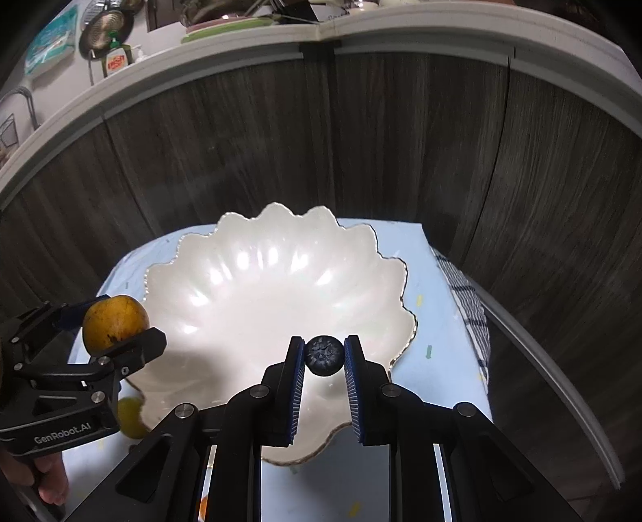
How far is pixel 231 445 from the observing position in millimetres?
46

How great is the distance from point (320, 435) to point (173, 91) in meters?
0.518

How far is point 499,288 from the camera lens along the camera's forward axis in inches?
11.38

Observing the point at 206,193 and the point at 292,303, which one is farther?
the point at 206,193

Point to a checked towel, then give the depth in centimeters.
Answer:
(468, 306), 25.3 centimeters

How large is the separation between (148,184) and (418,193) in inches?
19.23

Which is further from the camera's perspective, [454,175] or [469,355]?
[454,175]

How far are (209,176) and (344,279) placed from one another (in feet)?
1.181

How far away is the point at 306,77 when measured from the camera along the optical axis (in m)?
0.413

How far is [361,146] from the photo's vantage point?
45.1 cm

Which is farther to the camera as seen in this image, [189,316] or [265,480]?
[189,316]

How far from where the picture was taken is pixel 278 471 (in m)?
0.152

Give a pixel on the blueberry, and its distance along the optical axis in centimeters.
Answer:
(325, 355), 11.4 centimeters

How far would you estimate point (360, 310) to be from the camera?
24.4cm

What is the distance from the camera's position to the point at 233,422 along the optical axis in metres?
0.055

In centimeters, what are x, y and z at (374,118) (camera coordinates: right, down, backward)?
(9.2, -25.0, -38.0)

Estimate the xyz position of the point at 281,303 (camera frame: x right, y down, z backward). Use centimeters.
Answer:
(-4.4, 4.8, -27.5)

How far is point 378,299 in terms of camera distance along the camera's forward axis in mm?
228

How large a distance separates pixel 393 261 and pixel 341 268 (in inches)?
2.69
